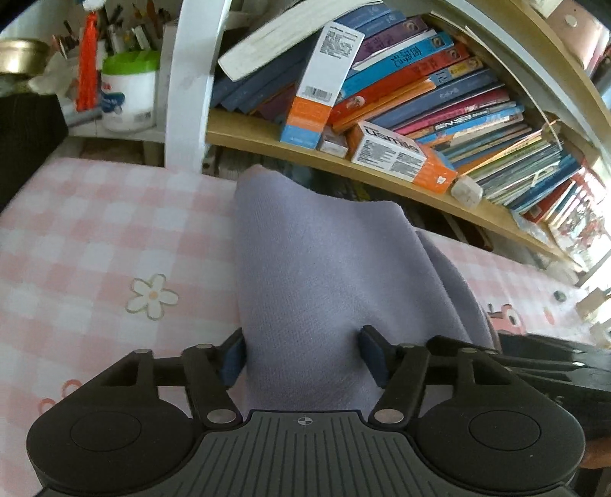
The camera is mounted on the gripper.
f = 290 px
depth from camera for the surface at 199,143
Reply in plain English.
I'd estimate 260 millimeters.
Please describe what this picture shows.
A black two-fingered gripper is positioned at a lavender-grey piece of fabric on a table with a patterned covering, with a shelf of books and boxes behind it.
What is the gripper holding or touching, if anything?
A lavender-grey piece of fabric
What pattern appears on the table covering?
Pink and white checks with flowers
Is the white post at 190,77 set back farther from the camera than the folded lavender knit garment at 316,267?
Yes.
